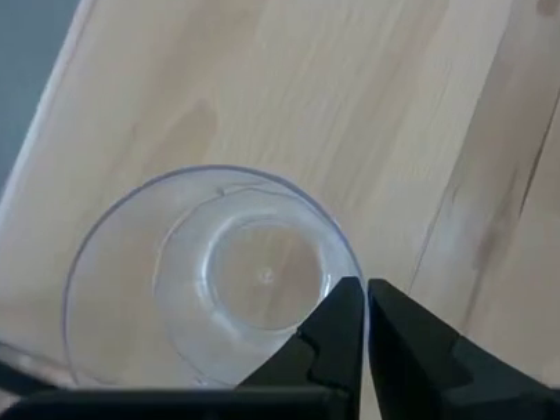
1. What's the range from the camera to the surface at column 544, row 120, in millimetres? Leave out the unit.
350
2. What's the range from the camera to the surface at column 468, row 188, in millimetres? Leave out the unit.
353
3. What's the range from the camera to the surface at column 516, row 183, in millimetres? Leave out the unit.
349
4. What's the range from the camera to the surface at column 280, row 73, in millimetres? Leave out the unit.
223
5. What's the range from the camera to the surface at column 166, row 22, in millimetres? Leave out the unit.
231
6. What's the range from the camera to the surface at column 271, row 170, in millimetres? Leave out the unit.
219
